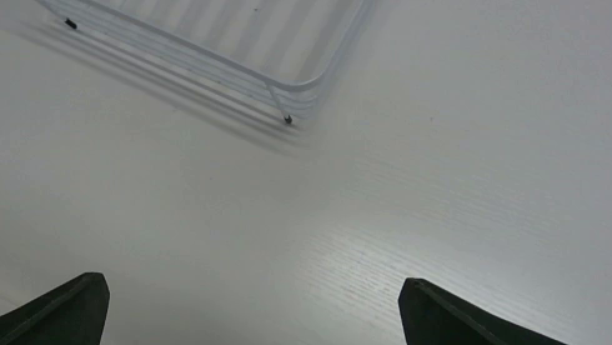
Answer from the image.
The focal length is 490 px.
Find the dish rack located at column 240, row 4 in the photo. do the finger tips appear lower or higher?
lower
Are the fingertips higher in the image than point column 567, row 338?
yes
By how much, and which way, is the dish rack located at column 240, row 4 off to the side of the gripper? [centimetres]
1.1 cm to the left
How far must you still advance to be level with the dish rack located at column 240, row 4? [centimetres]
35.8 cm
